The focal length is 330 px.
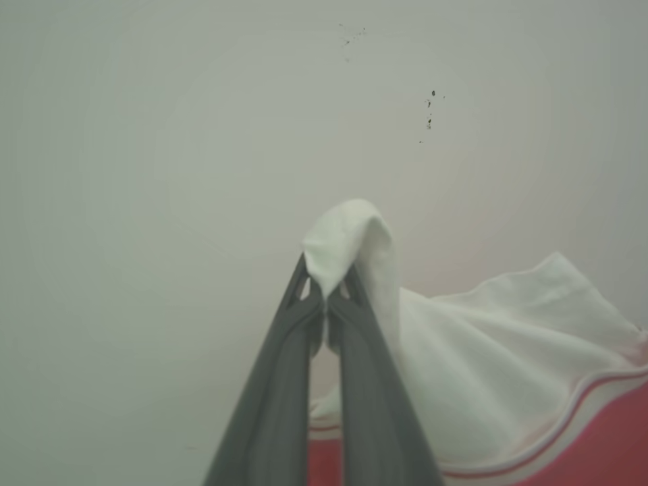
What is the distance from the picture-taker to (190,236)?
324 millimetres

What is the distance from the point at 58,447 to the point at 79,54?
0.40 m

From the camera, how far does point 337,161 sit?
0.35 meters

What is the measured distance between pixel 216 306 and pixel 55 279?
15.4cm

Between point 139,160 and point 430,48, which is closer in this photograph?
point 139,160

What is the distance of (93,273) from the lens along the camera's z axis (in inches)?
12.62

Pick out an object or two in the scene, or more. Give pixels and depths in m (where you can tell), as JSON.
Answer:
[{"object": "shirt", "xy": [513, 364]}, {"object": "pale wall", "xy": [108, 134], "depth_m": 0.306}]

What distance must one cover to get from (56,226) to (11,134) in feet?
0.30

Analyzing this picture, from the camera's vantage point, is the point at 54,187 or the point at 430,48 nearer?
the point at 54,187

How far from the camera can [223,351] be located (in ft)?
1.12

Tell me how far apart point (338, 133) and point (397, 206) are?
10.6 cm

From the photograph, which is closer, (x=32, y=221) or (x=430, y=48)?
(x=32, y=221)

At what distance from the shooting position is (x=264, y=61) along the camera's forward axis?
330 mm

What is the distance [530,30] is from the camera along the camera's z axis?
1.185 feet

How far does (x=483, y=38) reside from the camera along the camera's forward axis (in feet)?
1.18

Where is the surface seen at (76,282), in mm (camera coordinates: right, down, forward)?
(-238, 38, 321)

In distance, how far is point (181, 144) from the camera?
0.32 meters

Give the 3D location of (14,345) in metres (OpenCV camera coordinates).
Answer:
(-0.309, 0.103, 0.330)
